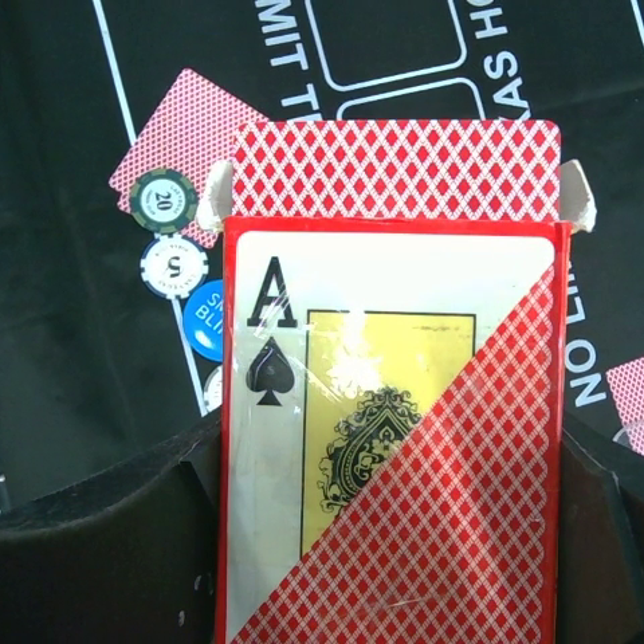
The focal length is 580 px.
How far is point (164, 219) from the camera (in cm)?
35.2
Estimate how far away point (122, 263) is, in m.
0.35
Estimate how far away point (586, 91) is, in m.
0.39
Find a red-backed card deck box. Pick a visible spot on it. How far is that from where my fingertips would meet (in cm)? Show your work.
Where the fingertips would meet: at (390, 402), depth ≈ 14.9 cm
Red-backed card deck box: at (399, 235), depth ≈ 10.8 cm
Forward = object depth - fingertip depth = 10.8 - 14.9 = -4.1 cm
Right of the fingertips ≈ 0.2 cm
Down from the fingertips ≈ -3.6 cm
Total distance = sqrt(forward^2 + right^2 + down^2) = sqrt((-4.1)^2 + 0.2^2 + (-3.6)^2) = 5.5 cm
